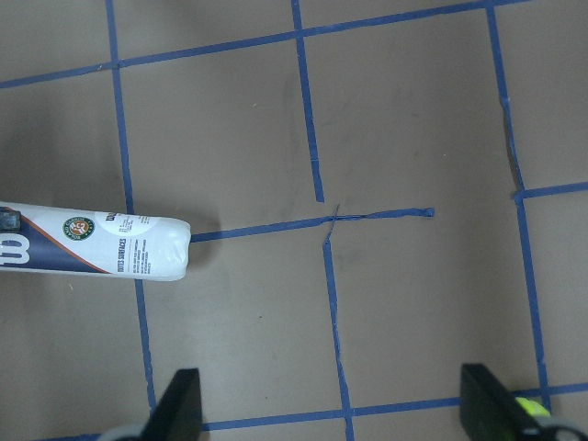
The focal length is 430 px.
A string stretched from pixel (138, 317) to pixel (265, 114) would measure 307 mm.
The picture puts pixel (501, 209) at a depth of 517 mm.
As the crow flies, pixel (503, 217) to pixel (501, 209) is 11 mm.
